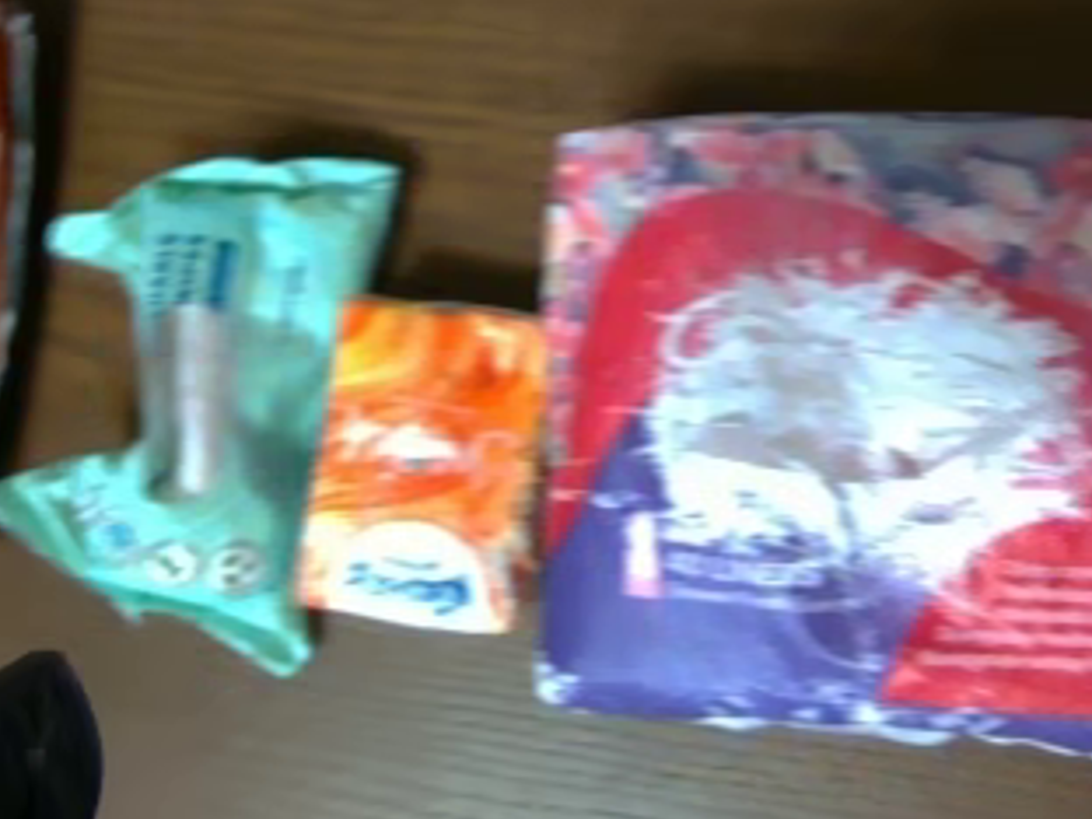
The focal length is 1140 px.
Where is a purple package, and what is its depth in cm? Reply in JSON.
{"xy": [873, 537], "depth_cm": 21.3}
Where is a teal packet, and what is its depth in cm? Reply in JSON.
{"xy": [236, 243], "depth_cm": 26.6}
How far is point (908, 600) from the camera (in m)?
0.21
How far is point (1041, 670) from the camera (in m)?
0.21
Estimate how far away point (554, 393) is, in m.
0.24
